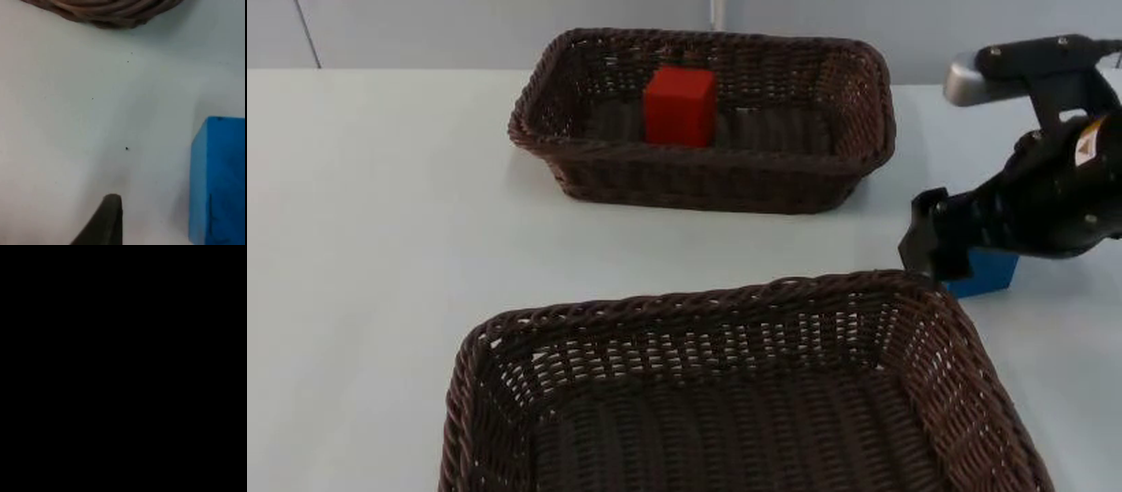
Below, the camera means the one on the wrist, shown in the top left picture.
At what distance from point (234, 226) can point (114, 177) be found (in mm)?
70

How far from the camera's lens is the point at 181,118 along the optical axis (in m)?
0.168

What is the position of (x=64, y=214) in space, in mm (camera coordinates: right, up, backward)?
(-29, -46, -158)

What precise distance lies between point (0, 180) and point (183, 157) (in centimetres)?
9.6

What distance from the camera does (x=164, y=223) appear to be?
0.152 meters

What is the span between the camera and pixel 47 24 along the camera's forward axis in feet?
0.629

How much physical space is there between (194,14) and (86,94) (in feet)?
0.261

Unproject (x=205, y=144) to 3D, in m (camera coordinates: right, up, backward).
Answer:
(0.032, -0.009, -0.121)

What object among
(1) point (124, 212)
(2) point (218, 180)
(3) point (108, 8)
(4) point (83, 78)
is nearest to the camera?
(2) point (218, 180)

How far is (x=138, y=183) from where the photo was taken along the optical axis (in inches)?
6.27

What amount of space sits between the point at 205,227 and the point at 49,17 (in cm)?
14.9

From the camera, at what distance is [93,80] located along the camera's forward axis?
0.586 ft

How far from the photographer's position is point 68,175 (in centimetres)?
16.3

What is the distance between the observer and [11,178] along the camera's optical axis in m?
0.165

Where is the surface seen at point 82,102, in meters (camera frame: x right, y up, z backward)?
(-0.022, 0.011, -0.175)

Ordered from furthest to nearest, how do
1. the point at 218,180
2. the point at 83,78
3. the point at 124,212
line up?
the point at 83,78 > the point at 124,212 > the point at 218,180

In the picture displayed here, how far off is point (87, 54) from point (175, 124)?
0.215 ft

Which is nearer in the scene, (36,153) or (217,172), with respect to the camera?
(217,172)

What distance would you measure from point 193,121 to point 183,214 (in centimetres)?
4.9

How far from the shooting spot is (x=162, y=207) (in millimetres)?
155

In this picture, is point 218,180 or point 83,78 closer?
point 218,180

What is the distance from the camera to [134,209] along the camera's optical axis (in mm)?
155

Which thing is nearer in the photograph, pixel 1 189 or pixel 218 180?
pixel 218 180
